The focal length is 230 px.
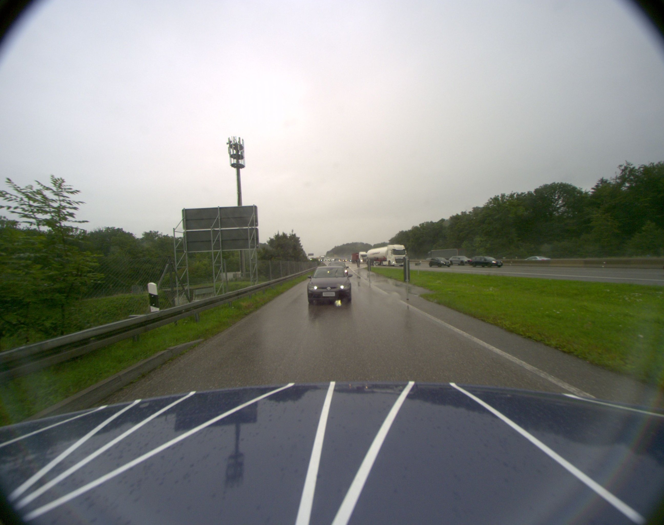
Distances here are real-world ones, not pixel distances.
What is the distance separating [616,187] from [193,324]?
351 feet

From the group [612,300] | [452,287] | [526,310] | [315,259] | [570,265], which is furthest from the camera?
[315,259]

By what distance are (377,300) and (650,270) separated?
727 inches

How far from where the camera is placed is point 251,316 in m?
7.99

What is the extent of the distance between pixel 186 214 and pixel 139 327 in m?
12.0

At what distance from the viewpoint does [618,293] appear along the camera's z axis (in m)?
8.93

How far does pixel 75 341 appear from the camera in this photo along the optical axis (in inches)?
137

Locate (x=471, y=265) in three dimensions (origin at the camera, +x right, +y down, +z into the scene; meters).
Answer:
(20.21, 0.01, 34.13)

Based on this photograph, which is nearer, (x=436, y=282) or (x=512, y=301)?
(x=512, y=301)

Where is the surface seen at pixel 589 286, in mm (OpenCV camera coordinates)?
(11306, 928, 10293)

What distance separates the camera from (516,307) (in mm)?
7058

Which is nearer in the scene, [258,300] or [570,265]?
[258,300]

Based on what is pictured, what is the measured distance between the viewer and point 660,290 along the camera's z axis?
8392mm

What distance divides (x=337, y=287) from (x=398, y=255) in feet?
115

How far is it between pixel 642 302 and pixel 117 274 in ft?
48.1

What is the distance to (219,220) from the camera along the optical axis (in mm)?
13717

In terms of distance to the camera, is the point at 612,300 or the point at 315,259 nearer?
the point at 612,300

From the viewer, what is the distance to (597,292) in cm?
923

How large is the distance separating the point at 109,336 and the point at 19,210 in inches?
85.4

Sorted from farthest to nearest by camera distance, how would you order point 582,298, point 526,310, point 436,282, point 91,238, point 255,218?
1. point 91,238
2. point 436,282
3. point 255,218
4. point 582,298
5. point 526,310

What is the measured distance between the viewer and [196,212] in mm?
13771

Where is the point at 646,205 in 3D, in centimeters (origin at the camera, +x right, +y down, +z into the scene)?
(8733, -1650, 6493)

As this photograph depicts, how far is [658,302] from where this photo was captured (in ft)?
24.4
